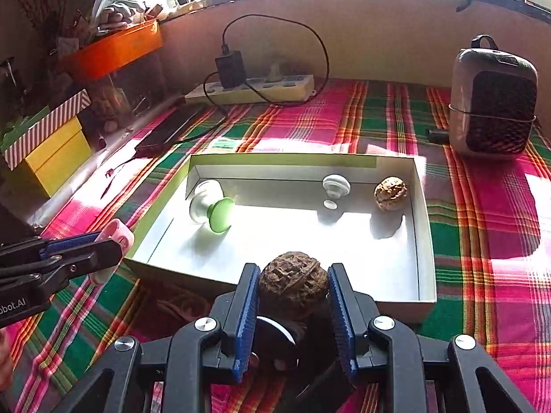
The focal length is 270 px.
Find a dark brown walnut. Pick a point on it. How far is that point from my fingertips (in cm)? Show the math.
Where the fingertips would meet: pixel (293, 278), depth ≈ 12.9 cm
Dark brown walnut: pixel (293, 281), depth ≈ 10.5 cm
Ahead = object depth − fingertip depth = 10.5 − 12.9 = -2.4 cm
Right of the fingertips ≈ 0.0 cm
Down from the fingertips ≈ -0.6 cm
Straight-line distance = √(ahead² + right² + down²) = √((-2.4)² + 0.0² + (-0.6)²) = 2.5 cm
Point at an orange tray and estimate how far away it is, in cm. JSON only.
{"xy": [120, 48], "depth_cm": 41.1}
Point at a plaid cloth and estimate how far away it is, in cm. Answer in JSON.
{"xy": [516, 213], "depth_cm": 20.9}
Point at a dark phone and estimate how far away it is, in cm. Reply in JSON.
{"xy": [170, 130], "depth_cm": 41.1}
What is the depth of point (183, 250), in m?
0.238
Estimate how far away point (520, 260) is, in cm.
17.3
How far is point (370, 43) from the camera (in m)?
0.439
